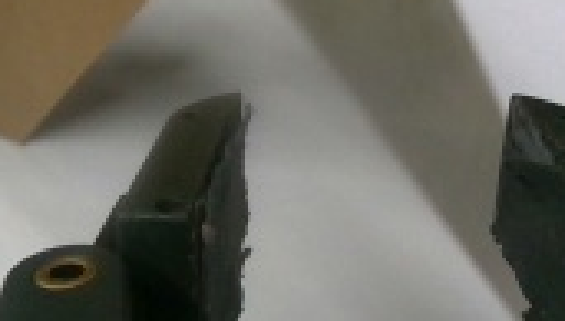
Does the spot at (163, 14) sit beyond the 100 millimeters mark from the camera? Yes
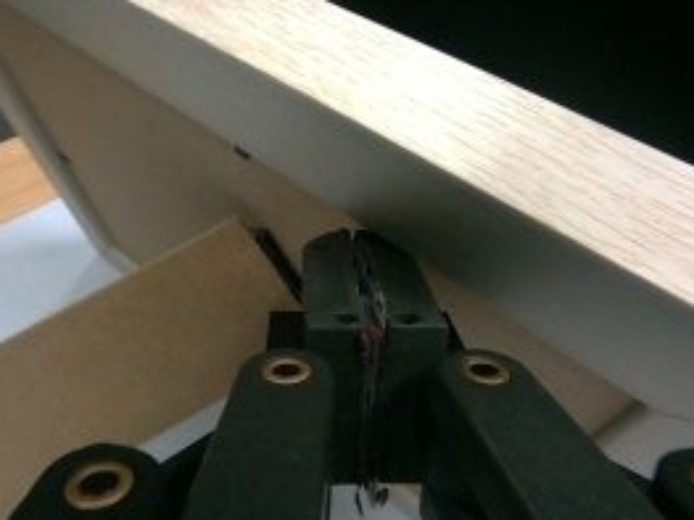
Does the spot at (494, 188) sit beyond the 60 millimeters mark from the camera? Yes
